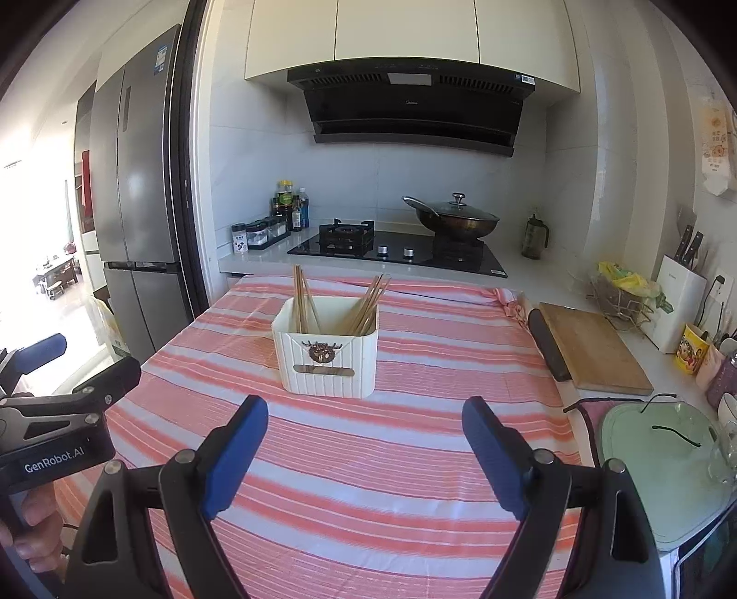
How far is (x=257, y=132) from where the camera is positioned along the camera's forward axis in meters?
0.945

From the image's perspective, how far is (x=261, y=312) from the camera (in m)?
0.695

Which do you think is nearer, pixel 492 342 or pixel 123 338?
pixel 492 342

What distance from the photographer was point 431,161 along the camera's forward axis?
1.110 metres

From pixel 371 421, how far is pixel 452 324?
34.8cm

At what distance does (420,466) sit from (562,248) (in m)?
0.962

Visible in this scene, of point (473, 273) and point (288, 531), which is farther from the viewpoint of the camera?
point (473, 273)

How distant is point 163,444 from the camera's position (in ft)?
1.078

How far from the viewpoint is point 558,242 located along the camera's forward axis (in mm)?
875

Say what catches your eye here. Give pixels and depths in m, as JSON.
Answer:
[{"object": "holder", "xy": [328, 357], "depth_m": 0.412}]

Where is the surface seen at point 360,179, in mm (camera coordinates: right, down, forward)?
(-17, -656, 1220)

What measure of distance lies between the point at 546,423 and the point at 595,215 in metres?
0.707

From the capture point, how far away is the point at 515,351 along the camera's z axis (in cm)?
56.0

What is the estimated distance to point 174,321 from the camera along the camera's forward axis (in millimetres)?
1061

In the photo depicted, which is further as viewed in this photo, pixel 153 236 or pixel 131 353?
pixel 131 353

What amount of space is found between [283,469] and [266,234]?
3.057 feet

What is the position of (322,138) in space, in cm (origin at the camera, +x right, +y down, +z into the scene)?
(-18.5, -80.7, 107.7)

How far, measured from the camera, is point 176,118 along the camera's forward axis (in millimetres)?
603
